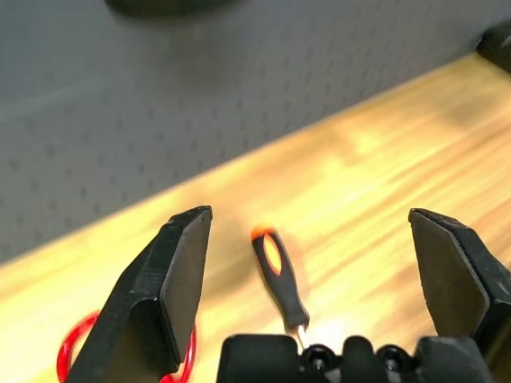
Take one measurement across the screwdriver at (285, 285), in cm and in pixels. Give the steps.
Actual span ≈ 2.1 cm
Opposite edges: (269, 291), (295, 282)
Apparent span = √((295 − 269)² + (291 − 282)²) = 28 px
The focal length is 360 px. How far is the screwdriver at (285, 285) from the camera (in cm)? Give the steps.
Depth = focal length × actual span / apparent span = 360 × 2.1 / 28 = 27.0 cm
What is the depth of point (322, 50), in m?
0.311
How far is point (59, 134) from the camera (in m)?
0.236
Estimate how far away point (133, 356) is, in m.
0.075
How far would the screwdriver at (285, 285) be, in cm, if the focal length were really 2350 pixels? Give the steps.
Depth = focal length × actual span / apparent span = 2350 × 2.1 / 28 = 176.2 cm
